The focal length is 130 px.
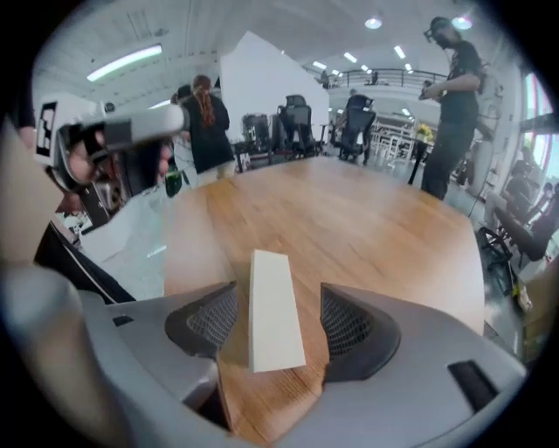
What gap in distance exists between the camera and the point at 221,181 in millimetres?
591

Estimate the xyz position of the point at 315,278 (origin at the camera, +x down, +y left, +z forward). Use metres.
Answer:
(0.092, -0.058, 0.204)

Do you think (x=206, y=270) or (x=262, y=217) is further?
(x=262, y=217)

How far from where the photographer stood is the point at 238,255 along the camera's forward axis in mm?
251

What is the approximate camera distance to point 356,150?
1704 millimetres

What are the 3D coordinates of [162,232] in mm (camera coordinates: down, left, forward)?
(29, 359, 323)

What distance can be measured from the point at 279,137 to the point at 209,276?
388.6 centimetres

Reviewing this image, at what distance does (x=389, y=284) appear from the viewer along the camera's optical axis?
17.7 cm

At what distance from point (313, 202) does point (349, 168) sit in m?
0.489

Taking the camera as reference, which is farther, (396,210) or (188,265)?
(396,210)

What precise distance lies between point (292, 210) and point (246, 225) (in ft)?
0.425

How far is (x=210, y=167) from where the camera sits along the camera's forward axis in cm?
101.7

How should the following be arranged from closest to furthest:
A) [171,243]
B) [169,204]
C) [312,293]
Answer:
1. [312,293]
2. [171,243]
3. [169,204]

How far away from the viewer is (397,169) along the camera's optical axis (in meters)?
2.508

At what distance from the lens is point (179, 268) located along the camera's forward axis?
22.9cm

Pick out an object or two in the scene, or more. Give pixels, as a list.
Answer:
- white rectangular block (272, 305)

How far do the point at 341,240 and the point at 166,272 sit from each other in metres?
0.379

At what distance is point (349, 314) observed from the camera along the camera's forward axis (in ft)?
0.214
